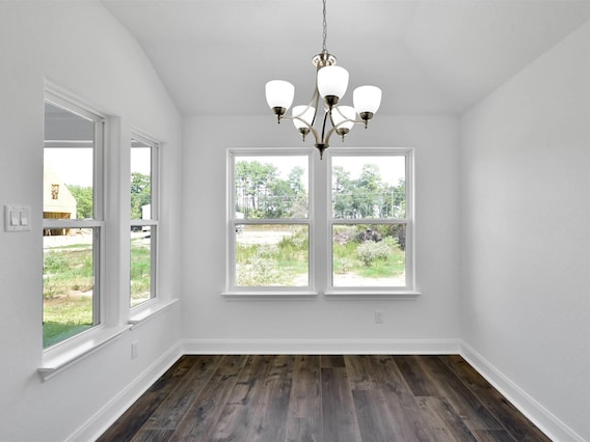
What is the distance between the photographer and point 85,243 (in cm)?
225

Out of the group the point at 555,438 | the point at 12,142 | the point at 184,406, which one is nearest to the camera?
the point at 12,142

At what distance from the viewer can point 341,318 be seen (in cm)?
338

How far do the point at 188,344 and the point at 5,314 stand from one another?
2.03 meters

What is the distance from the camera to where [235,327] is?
3.41 metres

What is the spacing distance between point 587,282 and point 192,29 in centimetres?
301

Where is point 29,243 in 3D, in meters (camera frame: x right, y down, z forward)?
(-1.25, 0.10, 1.68)

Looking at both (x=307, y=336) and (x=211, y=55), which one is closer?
(x=211, y=55)

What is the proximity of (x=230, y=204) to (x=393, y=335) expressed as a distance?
205 centimetres

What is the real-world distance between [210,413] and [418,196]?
253cm

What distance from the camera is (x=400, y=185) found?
349cm

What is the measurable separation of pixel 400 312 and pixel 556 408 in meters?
1.46

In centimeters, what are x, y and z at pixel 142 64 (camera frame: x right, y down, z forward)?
(-117, -121, 273)

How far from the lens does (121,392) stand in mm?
2377

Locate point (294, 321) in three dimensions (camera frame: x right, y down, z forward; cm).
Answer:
(0, 98, 341)

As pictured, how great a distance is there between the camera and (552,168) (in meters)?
2.03

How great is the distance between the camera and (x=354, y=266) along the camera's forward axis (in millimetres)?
3477

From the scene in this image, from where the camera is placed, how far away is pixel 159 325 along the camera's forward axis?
2970 mm

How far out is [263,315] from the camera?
3.41 metres

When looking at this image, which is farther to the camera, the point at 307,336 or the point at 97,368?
the point at 307,336

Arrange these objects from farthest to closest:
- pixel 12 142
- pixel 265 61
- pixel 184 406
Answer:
pixel 265 61 > pixel 184 406 > pixel 12 142

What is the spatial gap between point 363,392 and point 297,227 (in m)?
1.60

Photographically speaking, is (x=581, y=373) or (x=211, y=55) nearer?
(x=581, y=373)
